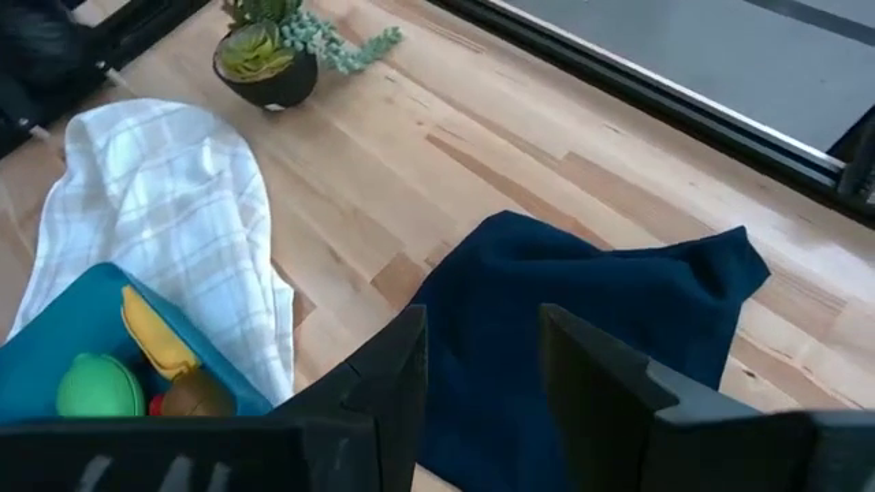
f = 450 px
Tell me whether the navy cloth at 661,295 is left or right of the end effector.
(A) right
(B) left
A

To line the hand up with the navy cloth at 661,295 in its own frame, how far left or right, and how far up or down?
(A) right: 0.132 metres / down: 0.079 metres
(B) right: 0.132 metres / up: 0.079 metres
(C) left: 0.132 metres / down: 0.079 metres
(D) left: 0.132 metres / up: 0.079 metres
A

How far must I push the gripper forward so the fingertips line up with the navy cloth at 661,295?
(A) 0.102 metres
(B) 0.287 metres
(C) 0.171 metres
C

